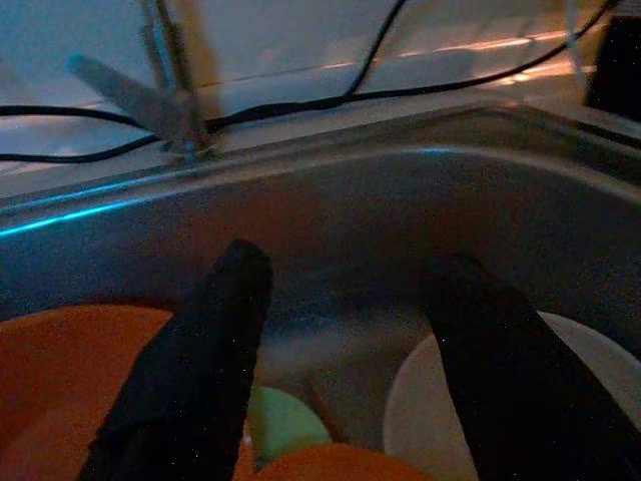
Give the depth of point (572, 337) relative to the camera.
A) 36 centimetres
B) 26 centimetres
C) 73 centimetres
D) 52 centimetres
B
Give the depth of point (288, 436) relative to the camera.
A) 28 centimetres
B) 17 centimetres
A
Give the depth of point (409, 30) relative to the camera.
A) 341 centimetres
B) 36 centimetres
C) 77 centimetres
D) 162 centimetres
B
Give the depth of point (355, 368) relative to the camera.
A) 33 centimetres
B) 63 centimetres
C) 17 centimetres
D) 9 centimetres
A
